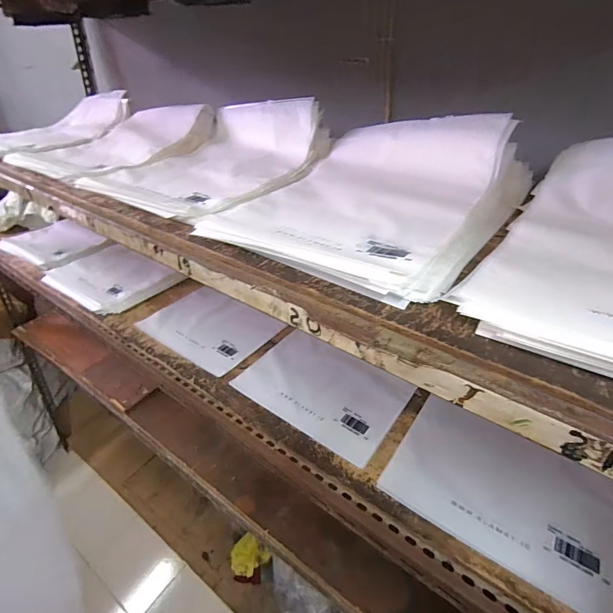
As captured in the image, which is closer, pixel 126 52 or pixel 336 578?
pixel 336 578

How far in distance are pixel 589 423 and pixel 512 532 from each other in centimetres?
33.0

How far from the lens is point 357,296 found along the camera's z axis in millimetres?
380

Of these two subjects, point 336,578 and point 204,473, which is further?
point 204,473

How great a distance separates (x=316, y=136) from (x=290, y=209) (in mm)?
244

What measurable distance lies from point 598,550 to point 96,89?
1.727 m

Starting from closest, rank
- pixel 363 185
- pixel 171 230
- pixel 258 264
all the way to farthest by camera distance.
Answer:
1. pixel 258 264
2. pixel 171 230
3. pixel 363 185

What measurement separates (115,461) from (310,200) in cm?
167.4

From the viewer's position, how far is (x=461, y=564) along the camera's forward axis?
0.463 metres

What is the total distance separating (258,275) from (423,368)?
21.1 centimetres

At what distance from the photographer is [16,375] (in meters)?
1.422

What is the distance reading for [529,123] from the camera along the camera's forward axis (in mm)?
696

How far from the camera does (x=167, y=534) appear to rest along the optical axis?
1401 mm

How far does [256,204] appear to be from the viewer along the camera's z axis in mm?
573

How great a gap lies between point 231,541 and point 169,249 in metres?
1.270

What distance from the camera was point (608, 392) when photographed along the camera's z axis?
268 mm

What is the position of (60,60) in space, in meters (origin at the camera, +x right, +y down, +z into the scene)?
(-1.154, -1.154, 1.731)

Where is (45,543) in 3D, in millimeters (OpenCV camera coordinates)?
(-286, 260, 404)

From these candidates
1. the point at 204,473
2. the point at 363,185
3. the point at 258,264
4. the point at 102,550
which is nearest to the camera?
the point at 258,264

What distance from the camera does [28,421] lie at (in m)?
1.475

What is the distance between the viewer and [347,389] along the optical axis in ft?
2.260

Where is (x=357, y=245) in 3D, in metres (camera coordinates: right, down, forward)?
(0.062, -0.075, 0.451)
